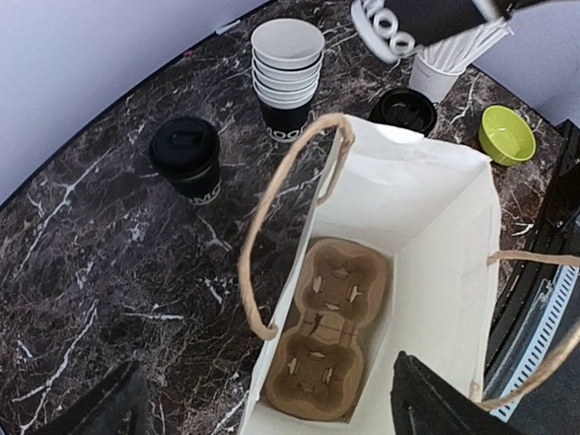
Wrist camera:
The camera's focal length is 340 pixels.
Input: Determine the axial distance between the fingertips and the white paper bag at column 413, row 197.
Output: 0.181 m.
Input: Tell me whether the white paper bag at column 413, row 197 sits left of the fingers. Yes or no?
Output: no
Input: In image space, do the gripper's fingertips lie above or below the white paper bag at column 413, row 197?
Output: Below.
